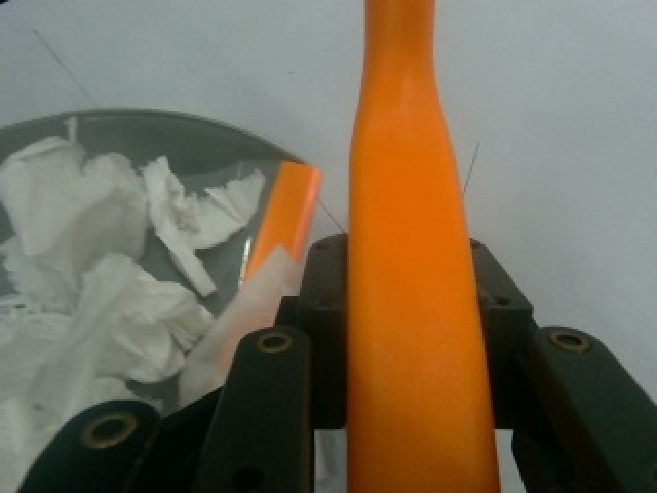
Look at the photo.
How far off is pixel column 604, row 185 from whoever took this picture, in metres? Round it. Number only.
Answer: 0.16
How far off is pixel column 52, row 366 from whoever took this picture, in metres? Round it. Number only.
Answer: 0.16
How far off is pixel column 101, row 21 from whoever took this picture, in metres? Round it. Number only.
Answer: 0.27
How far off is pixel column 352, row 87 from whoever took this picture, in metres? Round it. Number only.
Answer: 0.21
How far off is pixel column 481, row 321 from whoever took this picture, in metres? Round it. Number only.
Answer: 0.08
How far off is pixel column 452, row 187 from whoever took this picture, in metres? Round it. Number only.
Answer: 0.09
